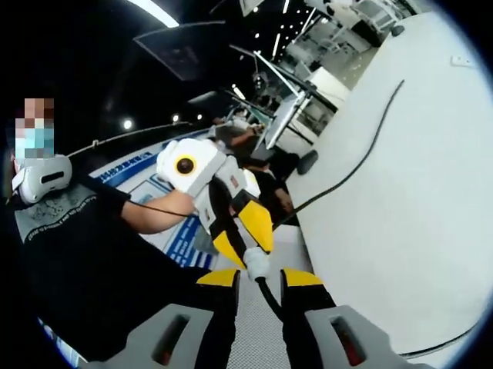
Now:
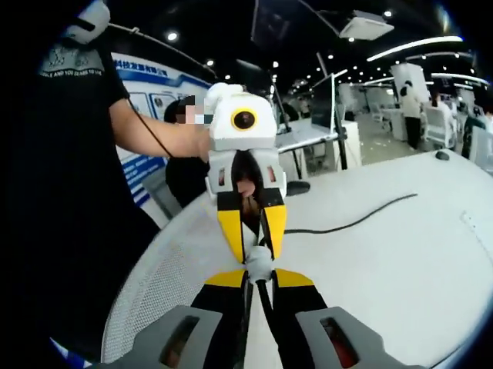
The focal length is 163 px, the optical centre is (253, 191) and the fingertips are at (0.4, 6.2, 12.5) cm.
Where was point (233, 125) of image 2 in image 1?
[183, 175]
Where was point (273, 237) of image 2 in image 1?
[256, 235]
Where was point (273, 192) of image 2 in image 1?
[239, 196]
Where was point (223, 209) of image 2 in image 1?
[215, 237]
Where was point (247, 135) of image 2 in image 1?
[199, 171]
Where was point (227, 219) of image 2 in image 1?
[220, 243]
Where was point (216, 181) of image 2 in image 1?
[205, 220]
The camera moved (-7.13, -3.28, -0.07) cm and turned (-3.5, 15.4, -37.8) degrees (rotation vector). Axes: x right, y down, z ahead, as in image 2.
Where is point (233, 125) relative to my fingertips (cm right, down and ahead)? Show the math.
In image 1: (183, 175)
Lens distortion: small
With the camera's turn undone = (183, 175) rotated by (3.5, -15.4, 37.8) degrees = (159, 100)
Disparity in x = 159 − 233 = -74 px
Pixels from centre = 159 − 253 = -94 px
Depth = (focal length × move right − pixels from centre × move ahead) / disparity = (163 × (-7.13) − (-94) × (-0.07)) / (-74) = (-1162.19 − 6.58) / (-74) = -1168.77 / (-74) = 15.8 cm
Right of the camera ≈ -2.1 cm
Down from the camera ≈ -6.8 cm
Offset = (right, down, depth) − fingertips = (-2.1, -6.8, 15.8) − (0.4, 6.2, 12.5) = (-2.5, -13.0, 3.3) cm
Would the fingertips close on that exact spot? no
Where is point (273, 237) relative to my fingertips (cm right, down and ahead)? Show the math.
In image 1: (256, 235)
Lens distortion: small
With the camera's turn undone = (256, 235) rotated by (3.5, -15.4, 37.8) degrees = (189, 205)
Disparity in x = 189 − 273 = -84 px
Pixels from centre = 189 − 253 = -64 px
Depth = (focal length × move right − pixels from centre × move ahead) / disparity = (163 × (-7.13) − (-64) × (-0.07)) / (-84) = (-1162.19 − 4.48) / (-84) = -1166.67 / (-84) = 13.9 cm
Right of the camera = (x − centre x) × depth / focal length = (273 − 253) × 13.9 / 163 = 1.7 cm
Down from the camera = (y − centre y) × depth / focal length = (237 − 191) × 13.9 / 163 = 3.9 cm
Offset = (right, down, depth) − fingertips = (1.7, 3.9, 13.9) − (0.4, 6.2, 12.5) = (1.3, -2.3, 1.4) cm
Would the fingertips close on that exact spot? no
